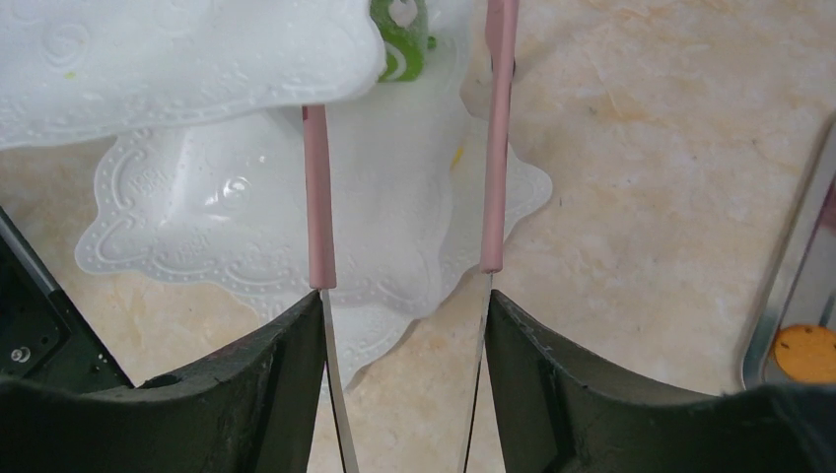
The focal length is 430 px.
**Question:** Will the fingertips stop short of the metal tray @ (800, 295) if the gripper is pushed forward 5 cm?
**Answer:** yep

**Question:** Which horizontal direction should the metal tray @ (800, 295) be moved so that it is in the centre of the image, not off to one side?
**Answer:** left

**Question:** From the camera's view, is the orange biscuit @ (805, 342) to the left of my hand?
**Answer:** nope

